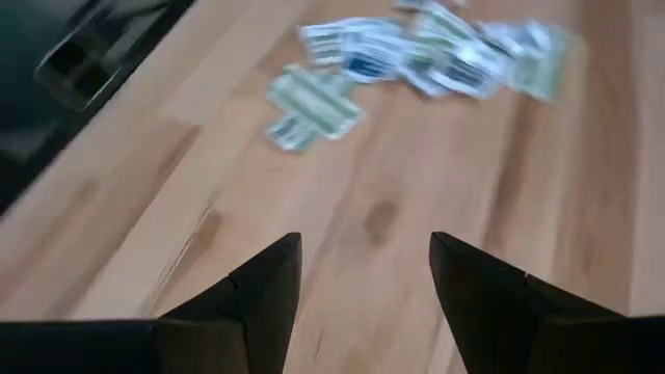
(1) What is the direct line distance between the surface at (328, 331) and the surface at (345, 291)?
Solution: 1.0 inches.
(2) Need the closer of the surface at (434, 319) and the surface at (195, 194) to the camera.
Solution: The surface at (434, 319).
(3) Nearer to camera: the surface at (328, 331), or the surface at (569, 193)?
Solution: The surface at (328, 331).
